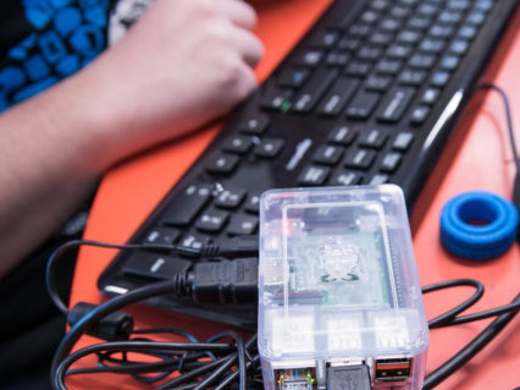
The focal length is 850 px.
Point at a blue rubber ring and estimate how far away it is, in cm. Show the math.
Pixel: (479, 225)
Opposite edges: (441, 229), (518, 221)
Span in pixels = √((518 − 441)² + (229 − 221)²) = 77 px
Physical span ≈ 4.1 cm
Depth = focal length × physical span ÷ span in pixels = 850 × 4.1 ÷ 77 = 45.3 cm
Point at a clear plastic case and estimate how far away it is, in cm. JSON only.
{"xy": [338, 289], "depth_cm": 38.0}
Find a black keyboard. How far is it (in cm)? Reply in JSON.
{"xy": [352, 91], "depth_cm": 52.0}
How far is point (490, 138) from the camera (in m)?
0.51
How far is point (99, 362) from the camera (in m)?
0.41
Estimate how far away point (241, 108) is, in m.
0.54
